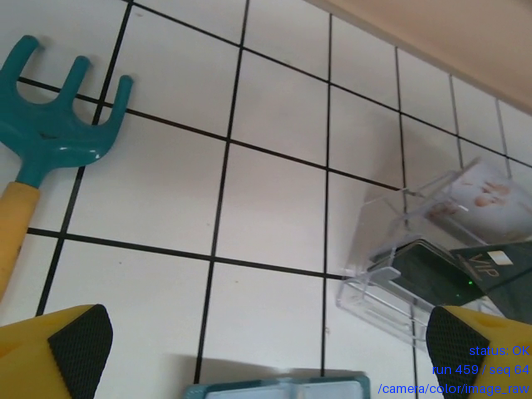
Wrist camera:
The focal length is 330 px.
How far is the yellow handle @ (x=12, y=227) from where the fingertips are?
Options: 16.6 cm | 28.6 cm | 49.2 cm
16.6 cm
